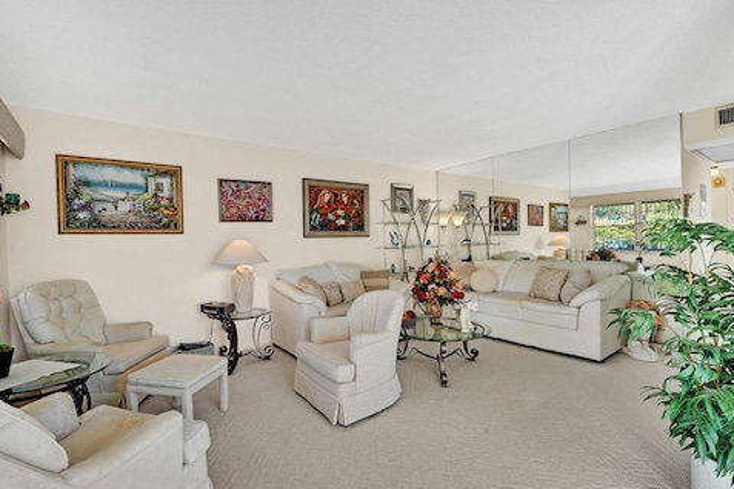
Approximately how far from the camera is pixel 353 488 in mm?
1931

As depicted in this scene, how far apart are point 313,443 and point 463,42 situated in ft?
8.81

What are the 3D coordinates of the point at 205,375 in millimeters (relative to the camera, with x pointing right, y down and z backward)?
(-1132, 916, -2488)

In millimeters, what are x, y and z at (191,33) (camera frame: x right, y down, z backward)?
(-990, -1189, -1988)

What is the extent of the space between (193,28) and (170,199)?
2.24m

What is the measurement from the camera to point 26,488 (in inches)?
41.9

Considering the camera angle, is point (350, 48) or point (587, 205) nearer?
point (350, 48)

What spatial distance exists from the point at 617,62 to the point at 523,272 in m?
2.98

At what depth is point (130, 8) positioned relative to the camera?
1760mm

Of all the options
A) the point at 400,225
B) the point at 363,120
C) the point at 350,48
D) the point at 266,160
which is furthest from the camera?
the point at 400,225

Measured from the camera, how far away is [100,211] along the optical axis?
338 centimetres

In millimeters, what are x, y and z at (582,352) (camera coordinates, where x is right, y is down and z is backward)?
(2258, 1140, -3893)

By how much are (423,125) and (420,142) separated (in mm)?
694

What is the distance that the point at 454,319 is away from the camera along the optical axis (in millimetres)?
3937

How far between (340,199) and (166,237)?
2.34 meters

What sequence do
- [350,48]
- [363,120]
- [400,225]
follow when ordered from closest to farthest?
[350,48] → [363,120] → [400,225]

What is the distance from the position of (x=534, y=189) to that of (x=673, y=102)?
1962 mm

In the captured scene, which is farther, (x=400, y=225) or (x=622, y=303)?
(x=400, y=225)

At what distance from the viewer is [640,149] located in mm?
4159

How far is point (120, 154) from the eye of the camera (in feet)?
11.3

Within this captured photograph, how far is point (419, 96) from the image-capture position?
3026mm

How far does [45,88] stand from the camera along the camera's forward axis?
2.65 meters

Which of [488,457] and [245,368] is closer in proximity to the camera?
[488,457]
